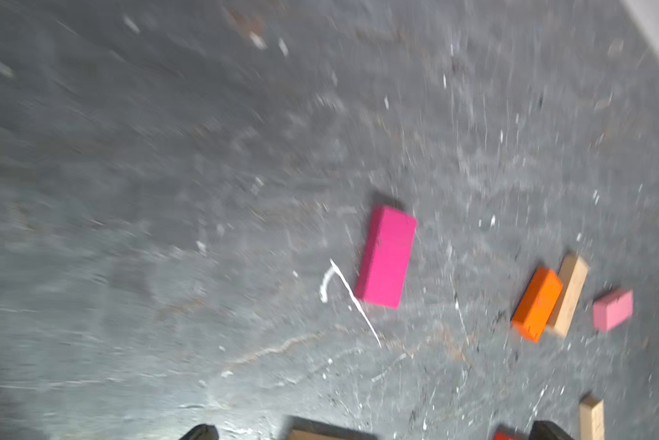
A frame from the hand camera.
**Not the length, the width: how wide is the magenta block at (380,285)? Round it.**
0.03 m

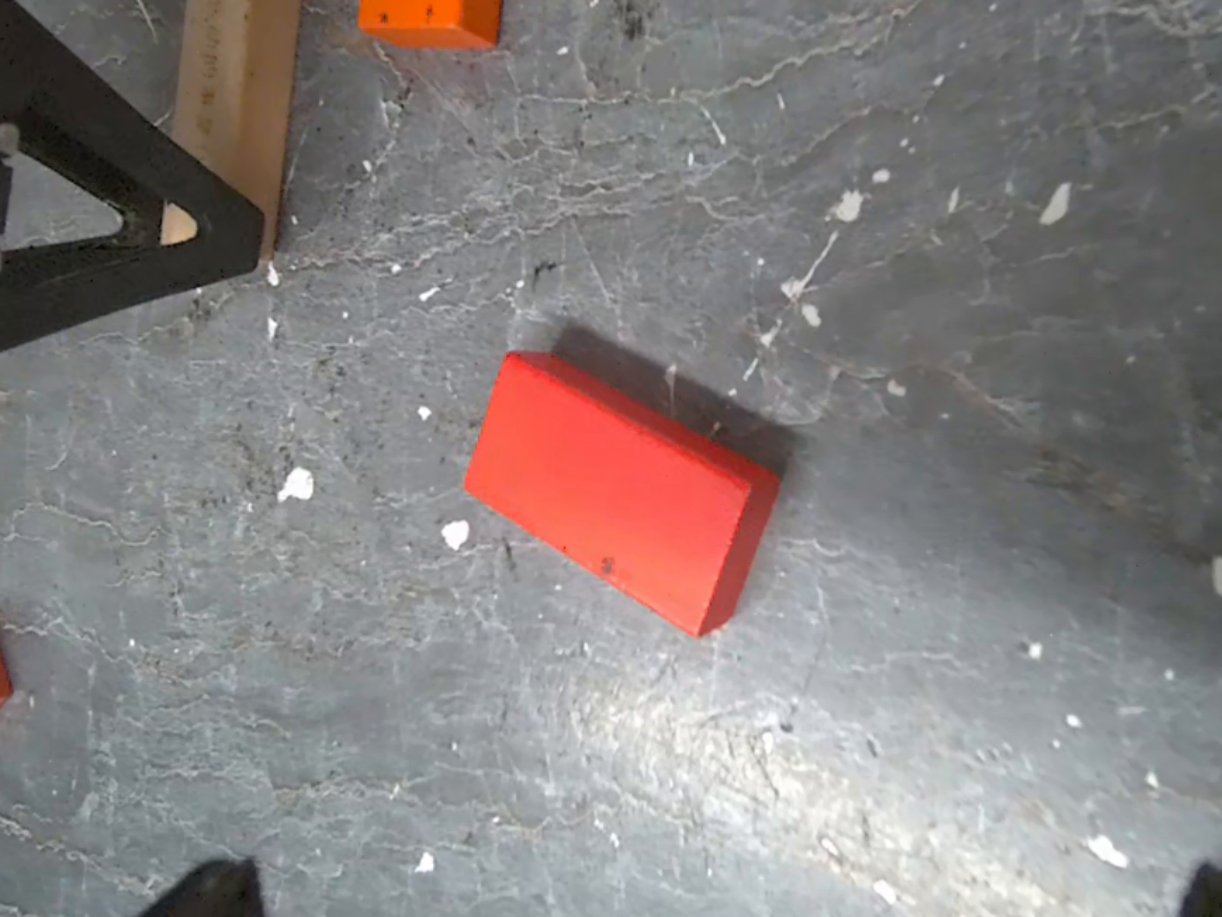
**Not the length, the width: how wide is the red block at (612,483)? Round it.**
0.03 m

